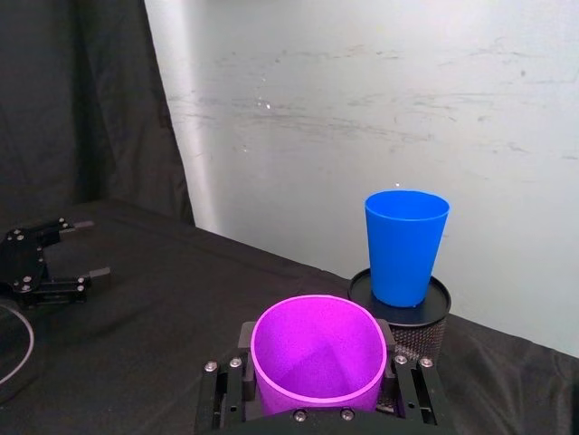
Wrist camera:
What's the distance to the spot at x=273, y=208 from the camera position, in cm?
approx. 92.6 cm
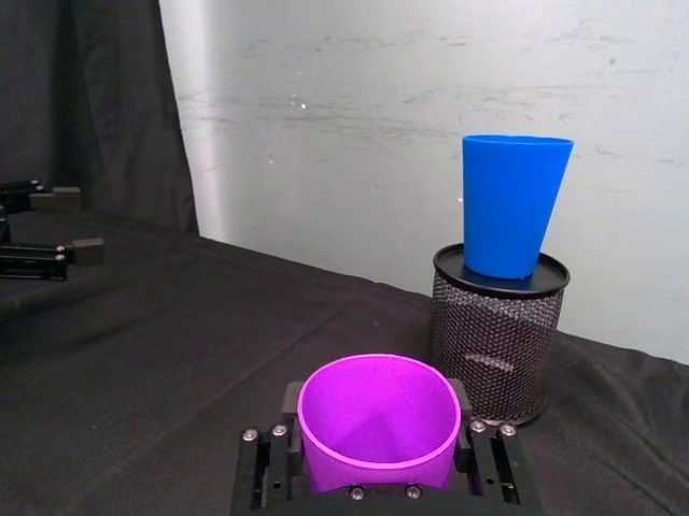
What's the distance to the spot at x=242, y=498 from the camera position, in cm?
approx. 11.4 cm
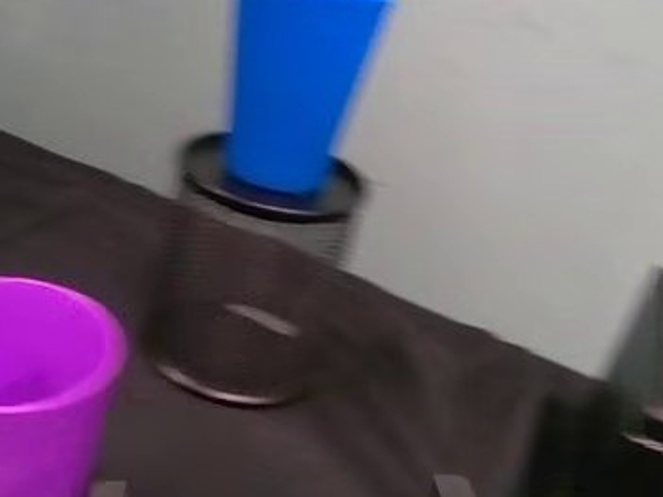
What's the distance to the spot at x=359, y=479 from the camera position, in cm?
approx. 30.9 cm
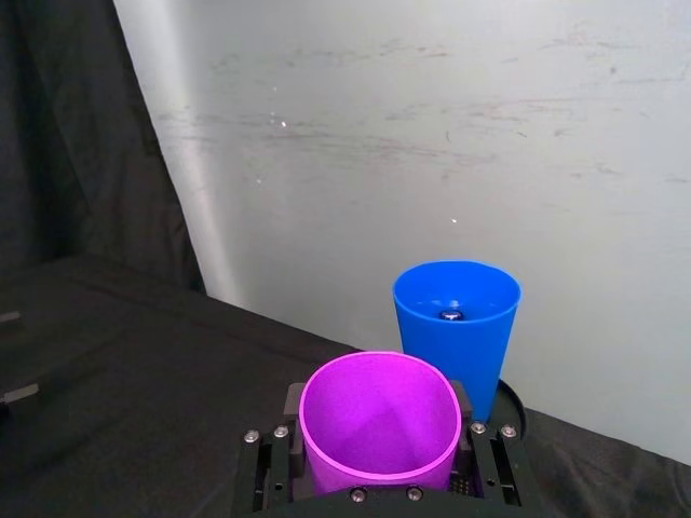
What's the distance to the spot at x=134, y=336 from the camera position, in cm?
approx. 50.6 cm
